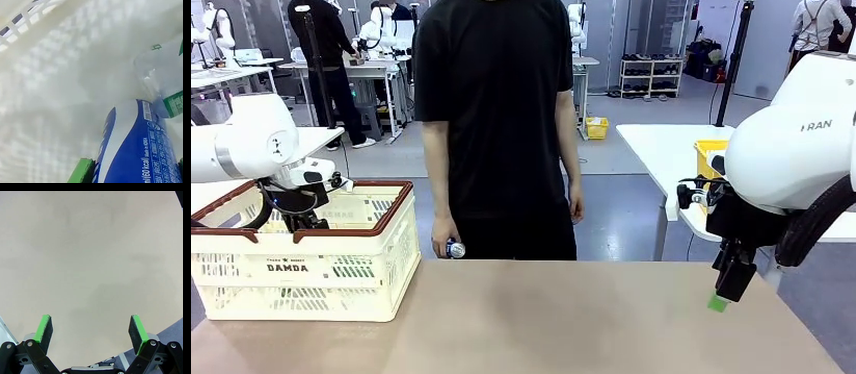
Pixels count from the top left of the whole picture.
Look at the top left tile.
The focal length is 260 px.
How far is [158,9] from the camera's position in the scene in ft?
0.631

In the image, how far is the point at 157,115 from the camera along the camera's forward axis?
0.172 meters

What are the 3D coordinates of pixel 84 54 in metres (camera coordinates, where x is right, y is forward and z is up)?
(-0.006, 0.209, 0.030)

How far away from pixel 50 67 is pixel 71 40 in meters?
0.028

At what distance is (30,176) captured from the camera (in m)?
0.249

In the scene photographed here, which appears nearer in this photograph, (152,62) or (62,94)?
(152,62)

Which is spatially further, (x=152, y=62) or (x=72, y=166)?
(x=72, y=166)

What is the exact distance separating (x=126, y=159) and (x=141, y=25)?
117 millimetres

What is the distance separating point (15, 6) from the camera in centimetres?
12.2

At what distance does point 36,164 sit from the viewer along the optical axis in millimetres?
244

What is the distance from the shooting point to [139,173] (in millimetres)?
109

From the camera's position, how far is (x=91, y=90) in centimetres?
21.7

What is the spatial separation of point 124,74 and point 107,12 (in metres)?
0.052

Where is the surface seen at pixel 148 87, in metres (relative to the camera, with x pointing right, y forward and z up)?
(0.037, 0.169, 0.002)

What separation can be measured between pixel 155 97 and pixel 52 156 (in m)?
0.122

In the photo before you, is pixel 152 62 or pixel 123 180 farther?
pixel 152 62

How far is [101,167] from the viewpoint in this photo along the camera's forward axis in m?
0.123
